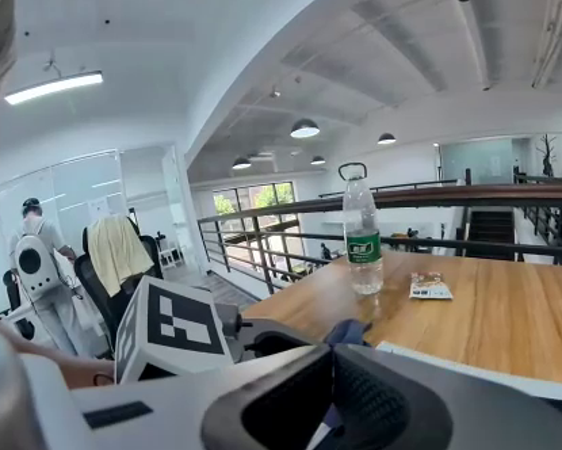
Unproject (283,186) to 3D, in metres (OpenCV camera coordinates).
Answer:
(0.066, -1.238, 6.649)

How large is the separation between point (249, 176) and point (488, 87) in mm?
6541

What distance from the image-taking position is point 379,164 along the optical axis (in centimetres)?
549.8

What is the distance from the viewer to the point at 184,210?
347.8 cm

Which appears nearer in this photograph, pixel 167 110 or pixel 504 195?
pixel 504 195

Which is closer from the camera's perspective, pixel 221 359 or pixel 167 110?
pixel 221 359

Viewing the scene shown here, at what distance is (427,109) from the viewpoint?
397.5 cm

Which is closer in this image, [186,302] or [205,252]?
[186,302]

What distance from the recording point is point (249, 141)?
5669mm

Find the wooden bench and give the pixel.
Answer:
[554,335]

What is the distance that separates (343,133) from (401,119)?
1.874 m

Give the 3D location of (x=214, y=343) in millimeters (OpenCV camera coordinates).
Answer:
(-49, 79, 130)

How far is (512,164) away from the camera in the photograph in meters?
2.816

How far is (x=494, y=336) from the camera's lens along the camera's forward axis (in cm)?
19.5

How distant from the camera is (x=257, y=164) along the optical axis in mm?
6127

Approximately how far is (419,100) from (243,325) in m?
6.156

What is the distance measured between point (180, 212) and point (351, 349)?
401.7 cm

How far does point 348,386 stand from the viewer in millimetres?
76
